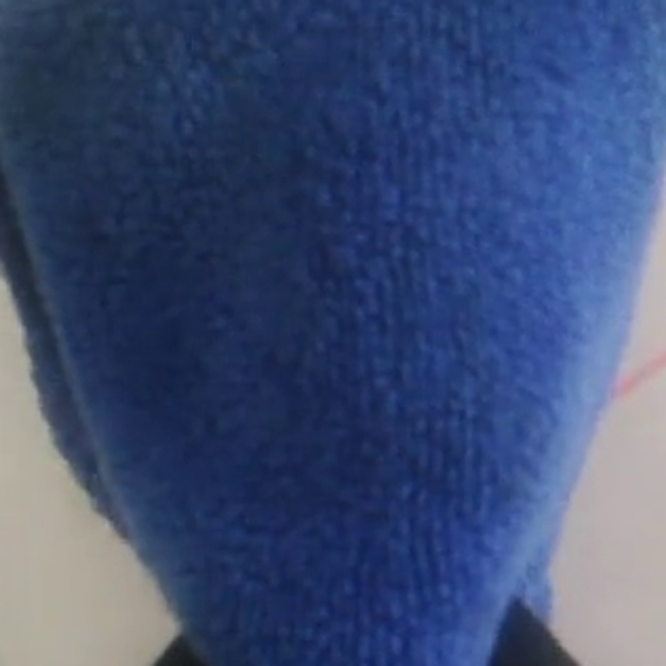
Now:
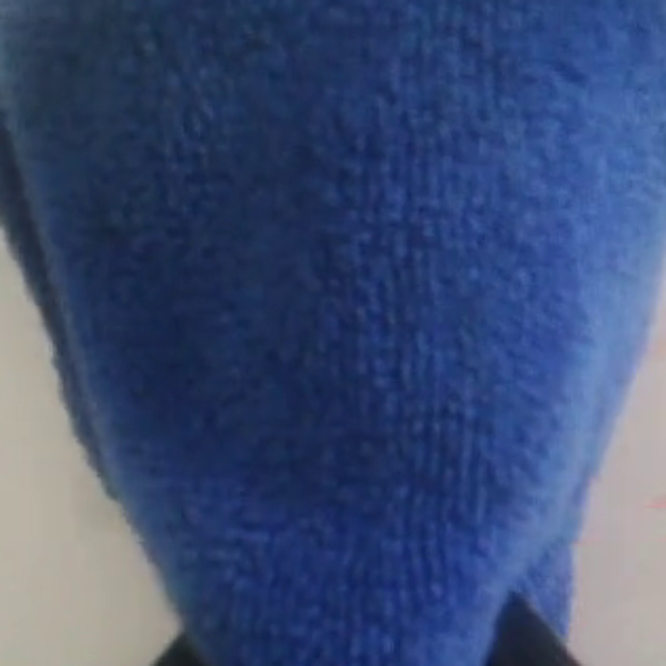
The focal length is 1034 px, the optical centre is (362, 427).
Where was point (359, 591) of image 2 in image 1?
moved
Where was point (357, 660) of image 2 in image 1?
moved
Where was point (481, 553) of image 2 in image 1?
moved
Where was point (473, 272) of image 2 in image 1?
moved
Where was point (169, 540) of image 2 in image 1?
moved
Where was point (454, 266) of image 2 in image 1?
moved
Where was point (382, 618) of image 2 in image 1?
moved
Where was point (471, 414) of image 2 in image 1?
moved
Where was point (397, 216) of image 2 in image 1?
moved
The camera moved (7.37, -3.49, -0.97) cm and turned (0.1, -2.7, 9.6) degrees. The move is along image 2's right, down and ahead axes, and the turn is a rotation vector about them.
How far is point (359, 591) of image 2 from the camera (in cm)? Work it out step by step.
In image 1: it moved, so can't triangulate
Depth ≈ 9.0 cm
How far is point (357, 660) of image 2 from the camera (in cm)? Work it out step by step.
In image 1: it moved, so can't triangulate
Depth ≈ 9.0 cm
